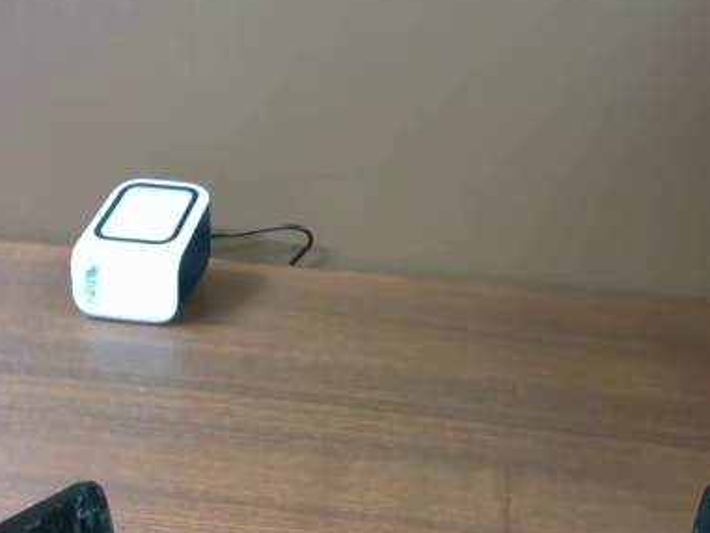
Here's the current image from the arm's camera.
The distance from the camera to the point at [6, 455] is 14.4 inches.
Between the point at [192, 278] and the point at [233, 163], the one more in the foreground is the point at [192, 278].
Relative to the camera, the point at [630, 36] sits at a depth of 21.2 inches.
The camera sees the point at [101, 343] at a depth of 19.2 inches.
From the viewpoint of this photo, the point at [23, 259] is 24.7 inches away.
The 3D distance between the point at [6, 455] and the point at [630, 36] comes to 23.0 inches.
